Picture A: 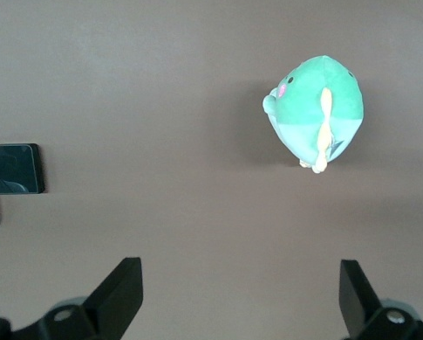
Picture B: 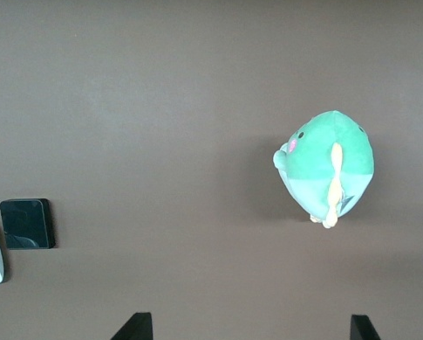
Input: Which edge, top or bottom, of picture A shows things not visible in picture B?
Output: bottom
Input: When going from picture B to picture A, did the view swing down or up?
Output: down
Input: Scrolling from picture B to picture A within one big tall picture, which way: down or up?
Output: down
